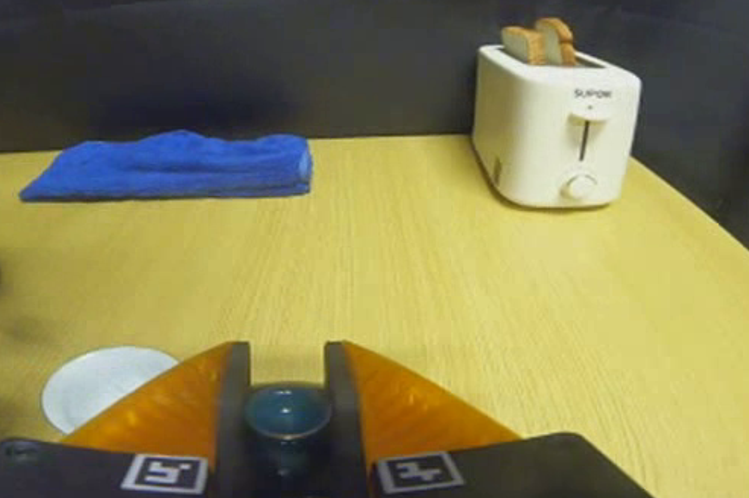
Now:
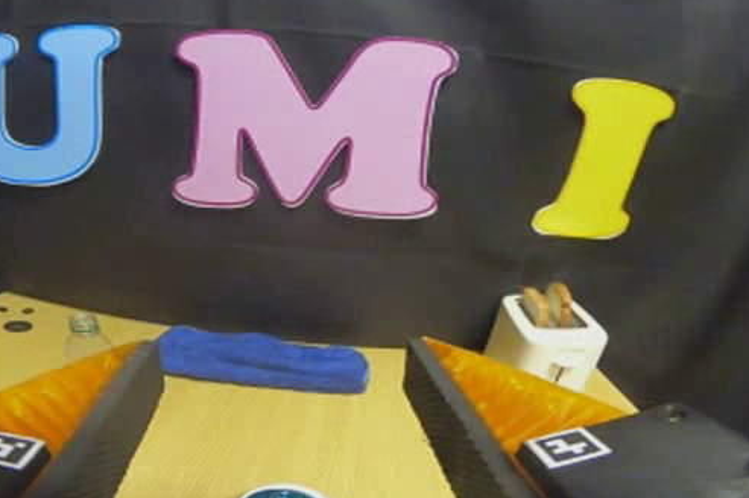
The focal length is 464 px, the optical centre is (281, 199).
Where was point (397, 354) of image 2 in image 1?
[360, 143]
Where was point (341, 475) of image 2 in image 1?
[261, 307]
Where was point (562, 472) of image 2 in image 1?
on the gripper
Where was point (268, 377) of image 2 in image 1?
[173, 180]
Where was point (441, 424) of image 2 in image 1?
on the gripper
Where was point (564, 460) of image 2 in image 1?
on the gripper
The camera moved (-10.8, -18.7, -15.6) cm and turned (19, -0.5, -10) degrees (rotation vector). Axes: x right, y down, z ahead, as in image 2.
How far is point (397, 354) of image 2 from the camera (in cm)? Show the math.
In image 1: (360, 143)
Lens distortion: too large to triangulate
Depth by eye ≈ 73.1 cm
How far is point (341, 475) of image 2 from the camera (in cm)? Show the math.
In image 1: (261, 307)
Lens distortion: too large to triangulate
Depth by eye ≈ 45.6 cm
